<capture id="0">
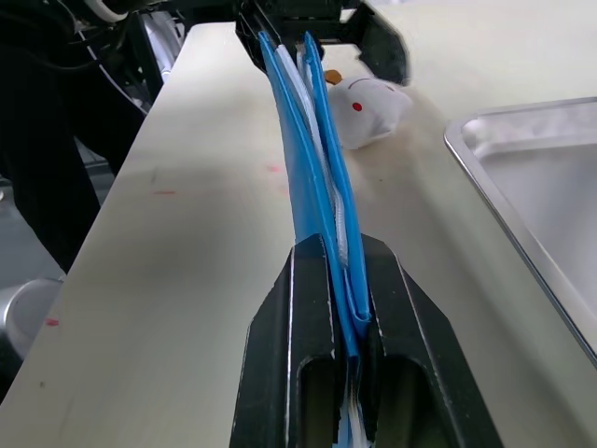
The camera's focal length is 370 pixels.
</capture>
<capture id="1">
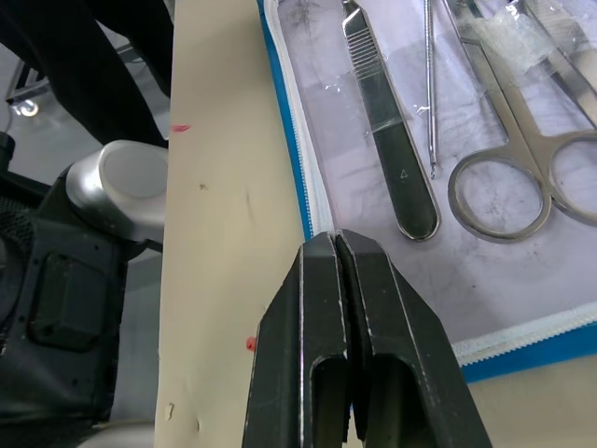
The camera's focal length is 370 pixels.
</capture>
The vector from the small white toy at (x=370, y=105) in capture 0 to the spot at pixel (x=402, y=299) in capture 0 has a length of 8.2 in.
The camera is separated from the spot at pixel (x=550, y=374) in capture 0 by 5.7 in.
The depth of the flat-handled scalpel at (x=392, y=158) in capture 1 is 4.4 in.
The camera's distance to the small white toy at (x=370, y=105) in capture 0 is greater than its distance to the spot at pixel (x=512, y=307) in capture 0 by 3.2 in.
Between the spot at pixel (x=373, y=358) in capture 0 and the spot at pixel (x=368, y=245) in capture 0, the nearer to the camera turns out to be the spot at pixel (x=373, y=358) in capture 0.
